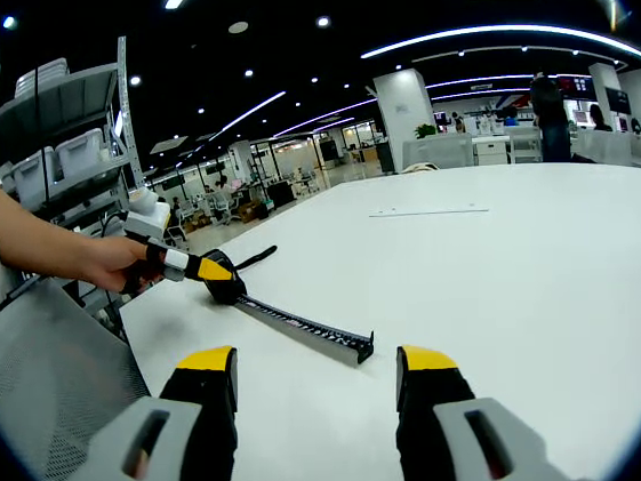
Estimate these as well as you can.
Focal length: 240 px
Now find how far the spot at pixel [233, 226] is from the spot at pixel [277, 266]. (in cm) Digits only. 450.1
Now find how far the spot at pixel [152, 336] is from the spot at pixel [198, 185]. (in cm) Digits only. 578.3
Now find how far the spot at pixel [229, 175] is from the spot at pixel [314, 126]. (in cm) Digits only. 239.7
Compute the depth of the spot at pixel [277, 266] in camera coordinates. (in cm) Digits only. 46.5
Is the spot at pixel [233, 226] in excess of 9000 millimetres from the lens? no
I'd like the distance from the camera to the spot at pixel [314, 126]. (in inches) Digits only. 210.5
